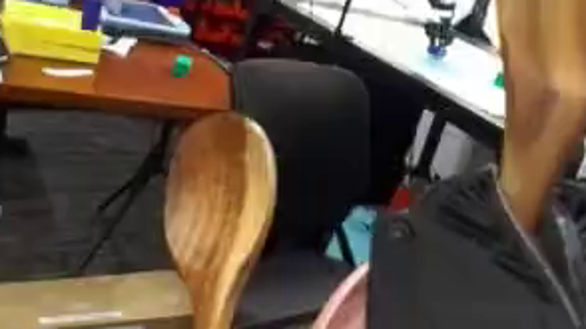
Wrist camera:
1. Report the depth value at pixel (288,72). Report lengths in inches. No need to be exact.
58 inches
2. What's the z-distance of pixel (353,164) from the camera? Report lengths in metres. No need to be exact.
1.63 metres
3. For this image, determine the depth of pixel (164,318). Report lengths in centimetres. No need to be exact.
187 centimetres
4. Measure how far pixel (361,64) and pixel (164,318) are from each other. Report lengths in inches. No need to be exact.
34 inches
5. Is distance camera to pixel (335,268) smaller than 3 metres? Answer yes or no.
yes
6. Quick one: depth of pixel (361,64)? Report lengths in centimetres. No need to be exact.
207 centimetres
